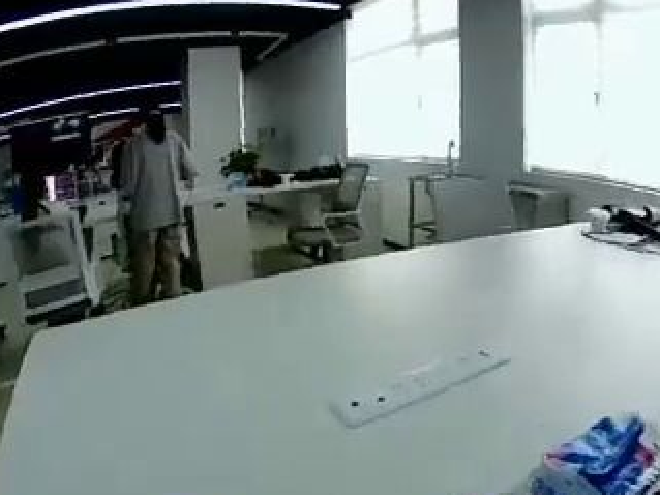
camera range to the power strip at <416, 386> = 1.8 feet
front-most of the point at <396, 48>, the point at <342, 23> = the point at <396, 48>
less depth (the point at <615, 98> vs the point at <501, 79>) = the point at <615, 98>
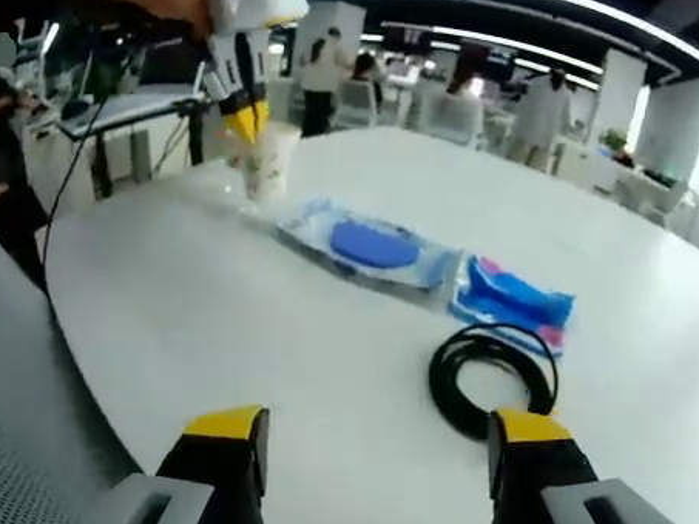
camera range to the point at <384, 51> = 9.9 feet
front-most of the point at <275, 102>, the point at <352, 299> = the point at <352, 299>
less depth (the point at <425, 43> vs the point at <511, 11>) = the point at <425, 43>
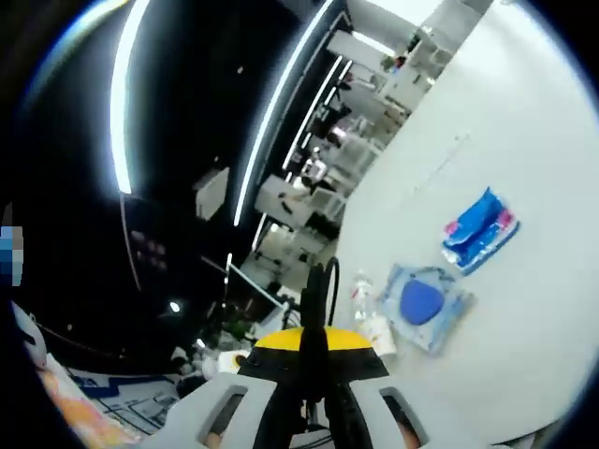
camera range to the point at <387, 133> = 8.3 feet
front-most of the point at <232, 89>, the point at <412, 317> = the point at <412, 317>
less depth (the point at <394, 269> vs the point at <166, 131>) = the point at <394, 269>
